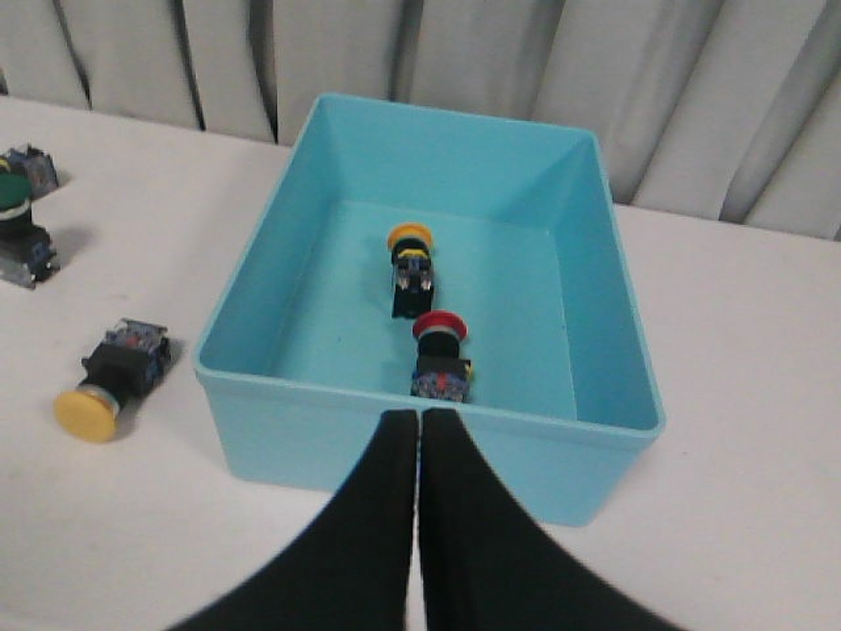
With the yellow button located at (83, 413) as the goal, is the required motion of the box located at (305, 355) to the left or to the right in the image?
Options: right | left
left
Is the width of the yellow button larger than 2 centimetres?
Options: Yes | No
Yes
